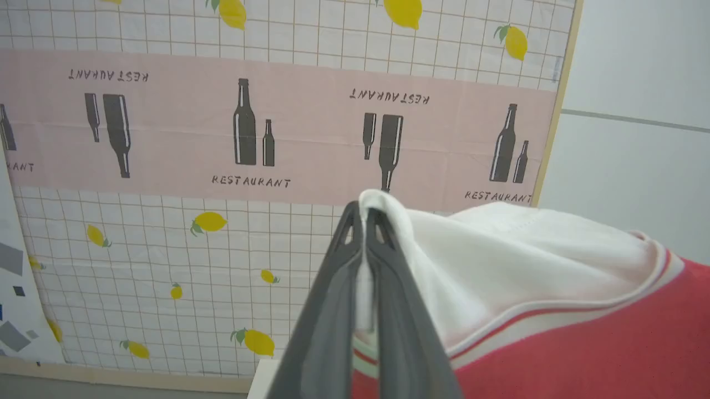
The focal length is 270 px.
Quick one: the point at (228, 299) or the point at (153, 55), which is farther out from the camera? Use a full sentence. For the point at (153, 55) versus the point at (228, 299), the deeper object is the point at (228, 299).
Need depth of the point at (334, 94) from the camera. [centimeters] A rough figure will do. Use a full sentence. The camera depth at the point at (334, 94) is 58 cm.
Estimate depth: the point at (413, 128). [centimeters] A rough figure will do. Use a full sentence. Seen from the camera, the point at (413, 128) lies at a depth of 62 cm.
